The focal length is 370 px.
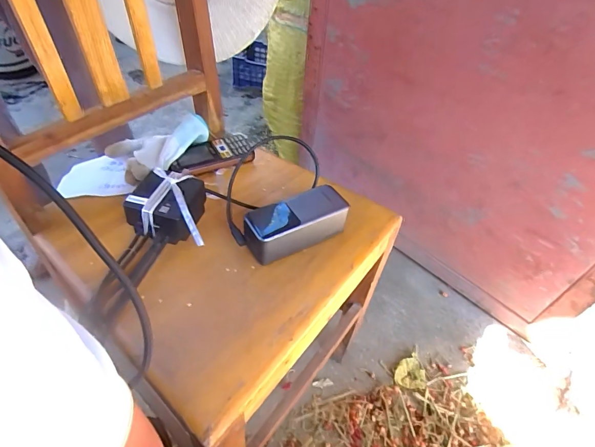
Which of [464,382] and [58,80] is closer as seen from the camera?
[58,80]

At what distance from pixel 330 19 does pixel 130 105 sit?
534mm

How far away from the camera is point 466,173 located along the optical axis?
0.775 m

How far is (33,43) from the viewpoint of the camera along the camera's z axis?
1.348 ft

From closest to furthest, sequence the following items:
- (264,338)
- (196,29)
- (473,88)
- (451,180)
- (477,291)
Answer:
(264,338) < (196,29) < (473,88) < (451,180) < (477,291)

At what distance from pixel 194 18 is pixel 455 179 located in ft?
1.930

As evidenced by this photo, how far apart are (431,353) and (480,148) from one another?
0.462 metres

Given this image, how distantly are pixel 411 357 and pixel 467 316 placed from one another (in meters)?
0.195

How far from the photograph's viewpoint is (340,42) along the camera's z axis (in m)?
0.845

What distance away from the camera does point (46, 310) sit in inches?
8.82

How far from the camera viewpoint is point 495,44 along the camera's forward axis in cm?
61.8

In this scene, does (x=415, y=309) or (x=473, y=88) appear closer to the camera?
(x=473, y=88)

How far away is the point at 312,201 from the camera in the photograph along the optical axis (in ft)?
1.590

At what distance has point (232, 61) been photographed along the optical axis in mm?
1672

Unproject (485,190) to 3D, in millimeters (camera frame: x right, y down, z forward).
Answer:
(382, -66, 759)

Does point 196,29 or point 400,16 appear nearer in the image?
point 196,29

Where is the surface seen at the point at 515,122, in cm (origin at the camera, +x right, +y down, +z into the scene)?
(38.2, -17.7, 65.5)

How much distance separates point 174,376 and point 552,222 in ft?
2.271

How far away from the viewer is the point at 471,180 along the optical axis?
0.772 m

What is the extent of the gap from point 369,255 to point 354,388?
427mm

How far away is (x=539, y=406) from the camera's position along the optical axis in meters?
0.792

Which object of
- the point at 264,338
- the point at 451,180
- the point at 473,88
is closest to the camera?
the point at 264,338

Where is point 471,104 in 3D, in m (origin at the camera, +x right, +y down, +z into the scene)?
(0.325, -0.223, 0.701)
